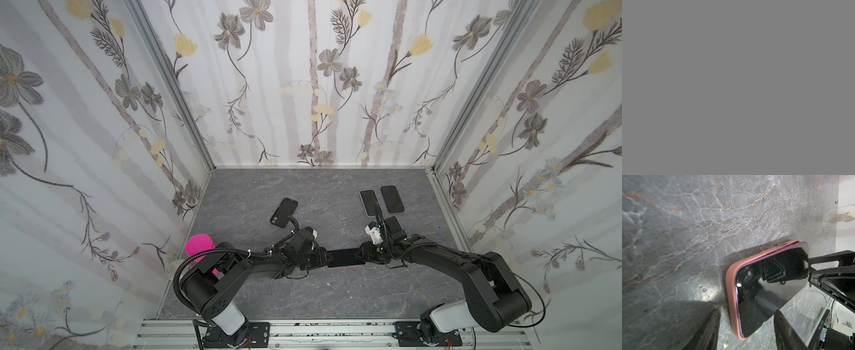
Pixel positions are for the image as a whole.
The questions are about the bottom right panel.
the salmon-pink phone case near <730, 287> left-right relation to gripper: left
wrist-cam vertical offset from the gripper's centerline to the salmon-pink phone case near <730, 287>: 0.7 in up
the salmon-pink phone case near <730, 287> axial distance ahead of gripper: 0.5 in
